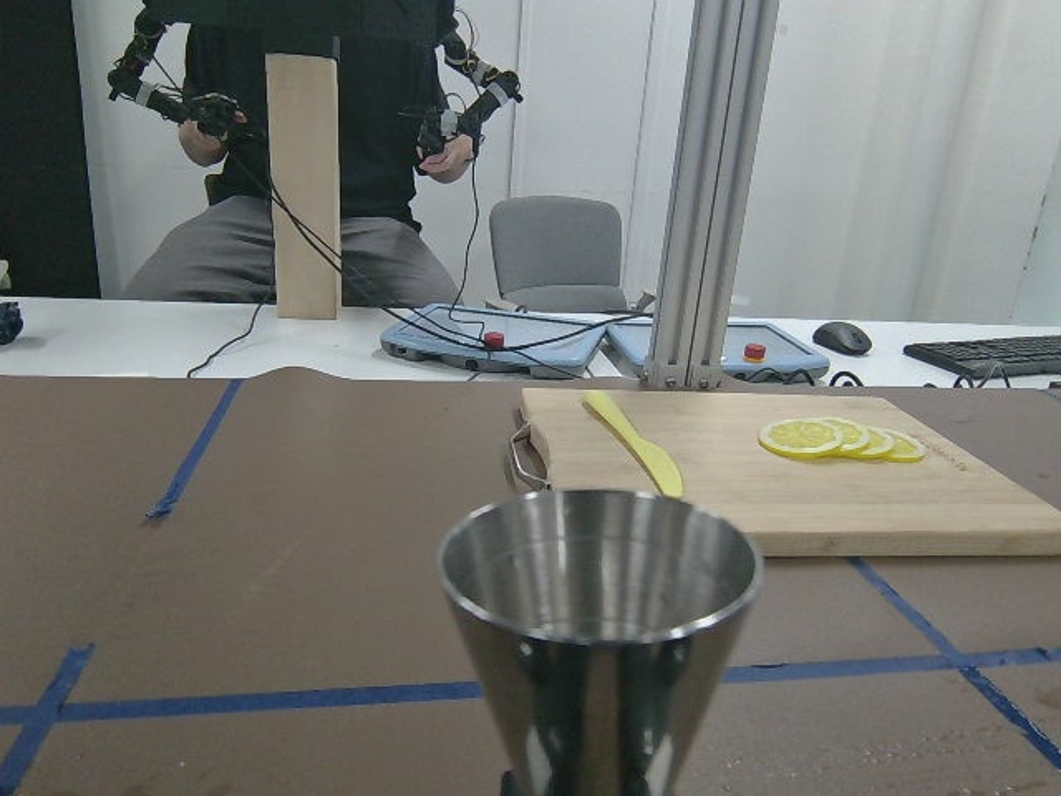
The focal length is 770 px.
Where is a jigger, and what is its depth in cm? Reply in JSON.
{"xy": [599, 601], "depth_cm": 14.5}
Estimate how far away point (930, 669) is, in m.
0.36
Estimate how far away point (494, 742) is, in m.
0.30
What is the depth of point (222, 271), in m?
1.41
